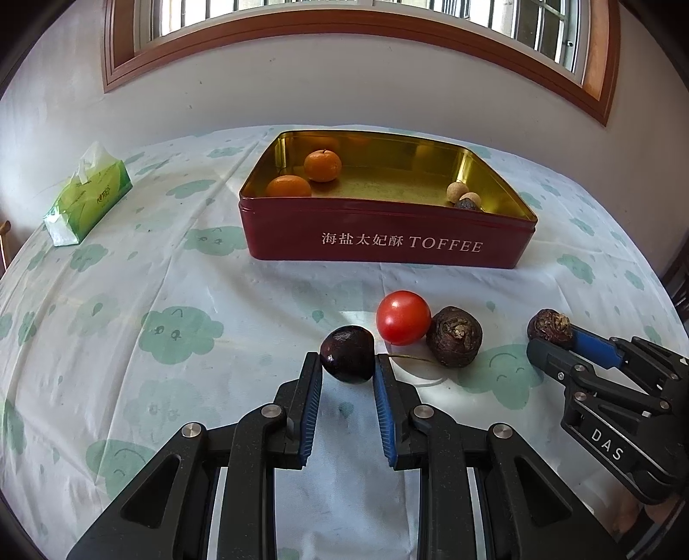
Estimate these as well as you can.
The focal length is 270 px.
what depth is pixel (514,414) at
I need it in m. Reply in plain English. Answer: The estimated depth of pixel (514,414) from the camera is 0.121 m.
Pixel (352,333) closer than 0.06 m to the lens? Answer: No
